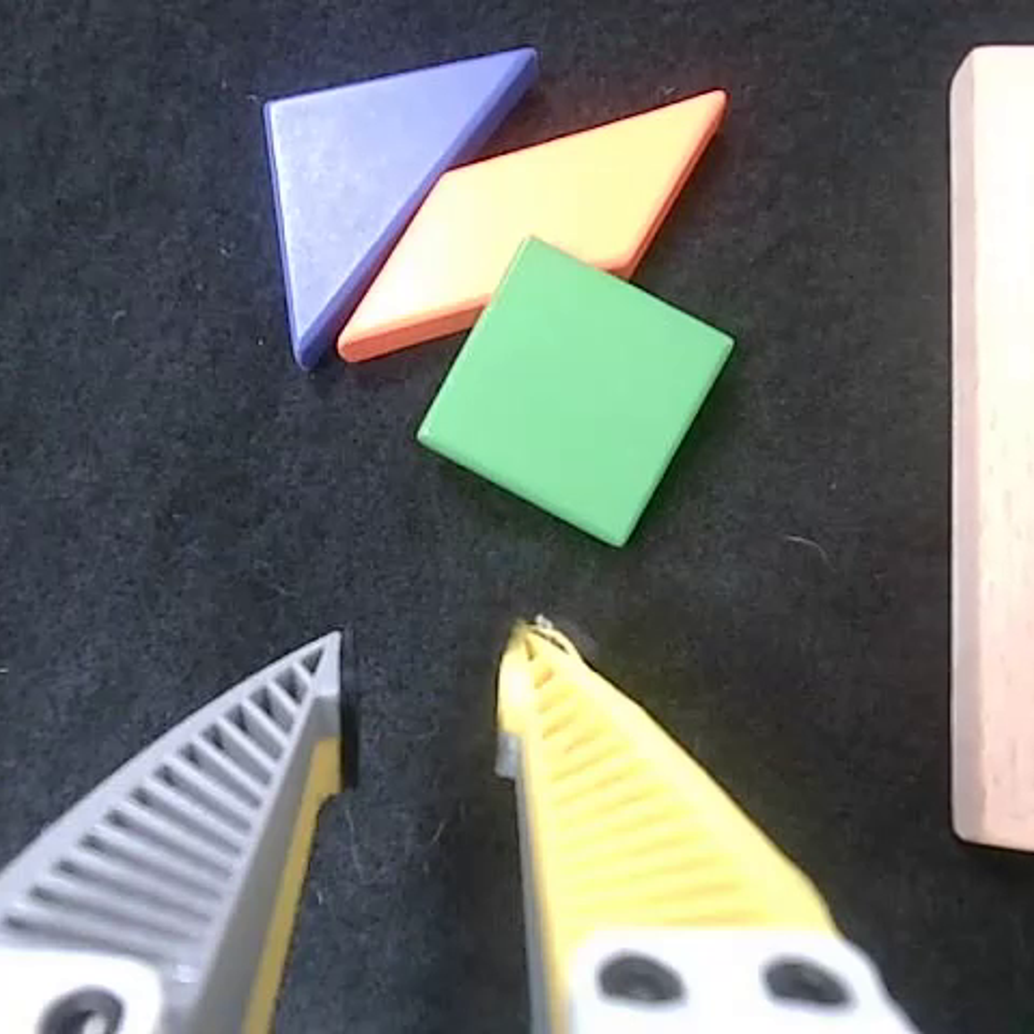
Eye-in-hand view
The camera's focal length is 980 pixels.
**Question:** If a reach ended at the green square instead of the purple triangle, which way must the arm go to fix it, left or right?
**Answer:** left

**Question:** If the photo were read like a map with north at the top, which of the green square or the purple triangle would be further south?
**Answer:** the green square

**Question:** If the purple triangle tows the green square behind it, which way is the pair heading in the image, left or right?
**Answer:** left

